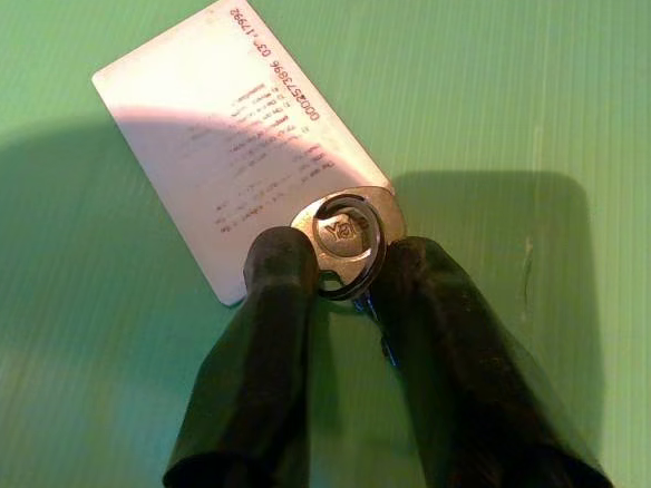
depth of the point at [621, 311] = 9.9 cm
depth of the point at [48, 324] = 11.3 cm
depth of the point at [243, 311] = 8.3 cm
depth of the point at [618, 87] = 11.4 cm
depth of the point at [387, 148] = 11.4 cm
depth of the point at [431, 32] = 12.5 cm
